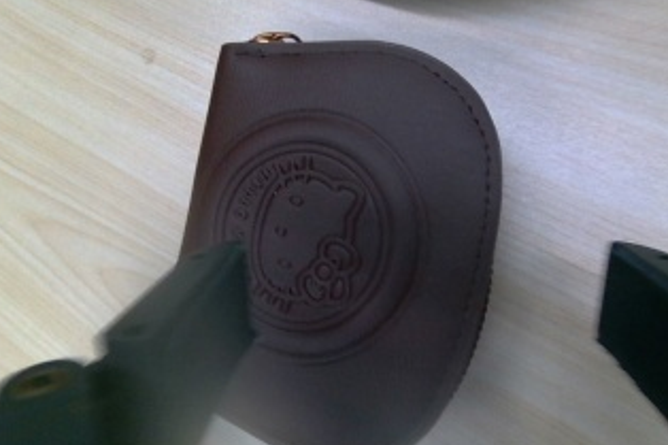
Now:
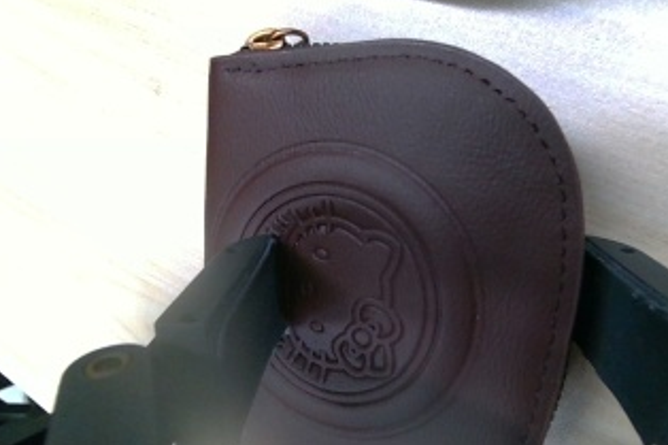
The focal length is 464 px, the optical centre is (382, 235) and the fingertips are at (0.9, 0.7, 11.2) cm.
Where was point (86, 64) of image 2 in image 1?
[85, 34]
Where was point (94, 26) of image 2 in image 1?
[100, 3]
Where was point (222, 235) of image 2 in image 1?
[210, 185]
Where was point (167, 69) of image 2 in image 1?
[163, 42]
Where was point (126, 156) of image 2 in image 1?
[110, 114]
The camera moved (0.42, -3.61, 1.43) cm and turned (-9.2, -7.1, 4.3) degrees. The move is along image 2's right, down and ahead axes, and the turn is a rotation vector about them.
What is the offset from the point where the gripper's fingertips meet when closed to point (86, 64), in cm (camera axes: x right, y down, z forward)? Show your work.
Match in image 1: (85, 34)
Lens distortion: small
Without the rotation = (85, 34) rotated by (9.2, 7.1, -4.3) degrees = (124, -21)
Parallax in y = -21 - 64 = -85 px
Pixels from centre = -21 - 235 = -256 px
Depth = (focal length * move down - pixels from centre * move ahead) / parallax = (464 * (-3.61) - (-256) * 1.43) / (-85) = (-1675.04 - (-366.08)) / (-85) = -1308.96 / (-85) = 15.4 cm
Right of the camera = (x - centre x) * depth / focal length = (86 - 382) * 15.4 / 464 = -9.8 cm
Down from the camera = (y - centre y) * depth / focal length = (64 - 235) * 15.4 / 464 = -5.7 cm
From the fingertips = (right, down, depth) - fingertips = (-9.8, -5.7, 15.4) - (0.9, 0.7, 11.2) = (-10.7, -6.4, 4.2) cm
Between the fingers? no
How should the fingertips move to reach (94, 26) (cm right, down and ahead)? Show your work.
Match in image 1: (100, 3)
Lens distortion: small
Without the rotation = (100, 3) rotated by (9.2, 7.1, -4.3) degrees = (133, -57)
Parallax in y = -57 - 26 = -83 px
Pixels from centre = -57 - 235 = -292 px
Depth = (focal length * move down - pixels from centre * move ahead) / parallax = (464 * (-3.61) - (-292) * 1.43) / (-83) = (-1675.04 - (-417.56)) / (-83) = -1257.48 / (-83) = 15.2 cm
Right of the camera = (x - centre x) * depth / focal length = (94 - 382) * 15.2 / 464 = -9.4 cm
Down from the camera = (y - centre y) * depth / focal length = (26 - 235) * 15.2 / 464 = -6.8 cm
From the fingertips = (right, down, depth) - fingertips = (-9.4, -6.8, 15.2) - (0.9, 0.7, 11.2) = (-10.3, -7.5, 4.0) cm
Between the fingers? no
